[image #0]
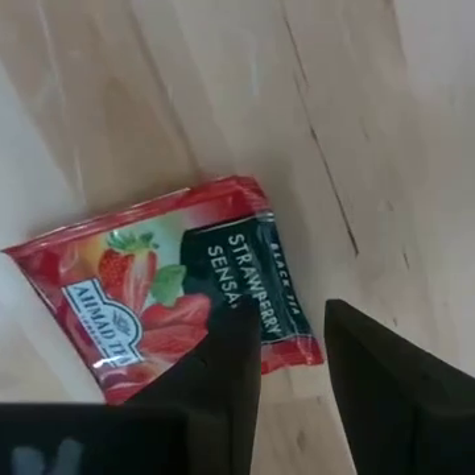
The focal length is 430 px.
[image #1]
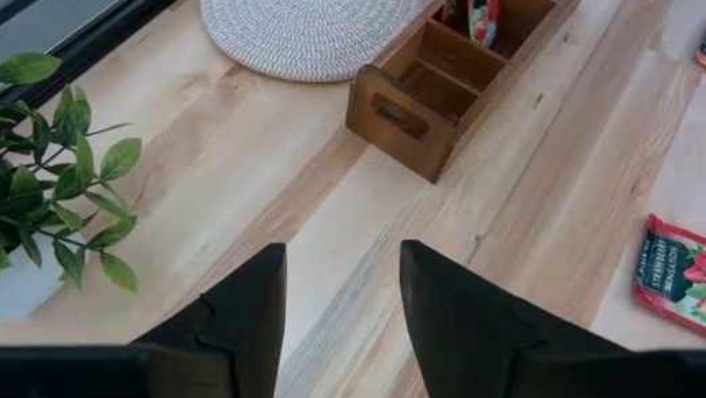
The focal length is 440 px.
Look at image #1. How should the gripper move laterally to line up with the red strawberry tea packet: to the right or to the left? right
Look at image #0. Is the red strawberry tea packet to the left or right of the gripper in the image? left
